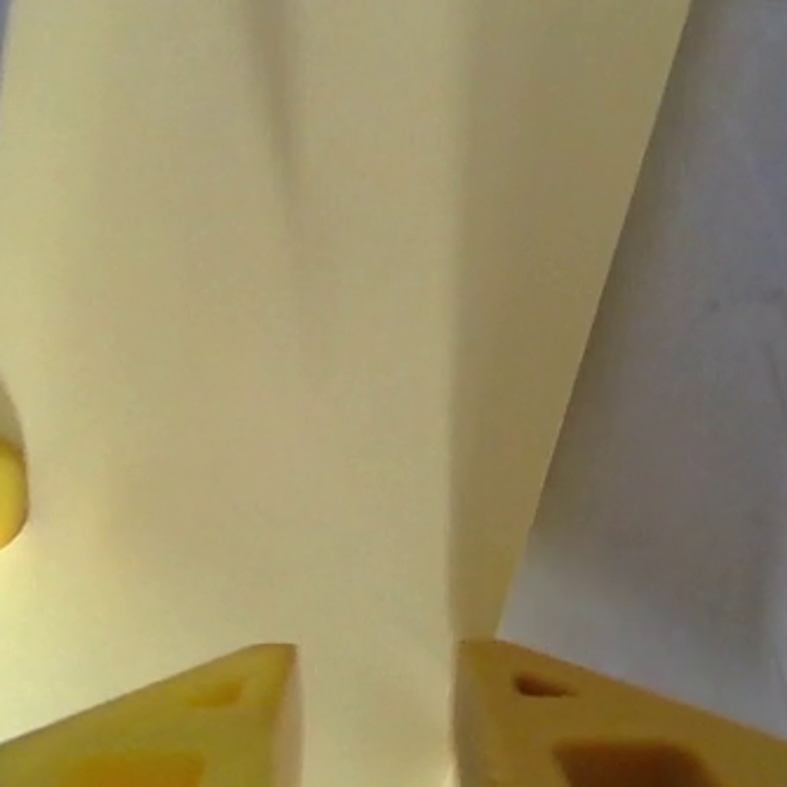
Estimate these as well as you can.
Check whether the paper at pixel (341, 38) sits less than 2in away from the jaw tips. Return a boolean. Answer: False
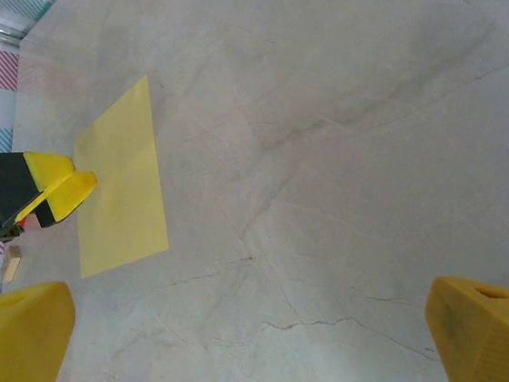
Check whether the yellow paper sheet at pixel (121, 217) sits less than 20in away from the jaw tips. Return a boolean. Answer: True
